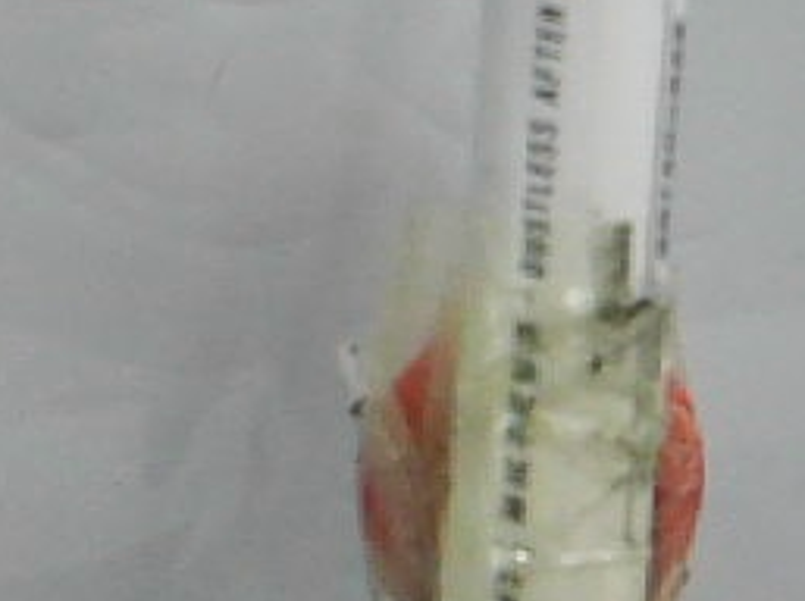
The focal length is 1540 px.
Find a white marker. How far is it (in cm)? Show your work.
Location: (559, 377)
Edge pixels: (460, 350), (666, 365)
Size in pixels = √((666 - 460)² + (365 - 350)²) = 207 px
Real size ≈ 1.6 cm
Distance from the camera = focal length × real size / size in pixels = 1540 × 1.6 / 207 = 11.9 cm
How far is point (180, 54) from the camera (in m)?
0.143
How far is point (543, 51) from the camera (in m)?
0.114
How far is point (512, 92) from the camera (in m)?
0.115
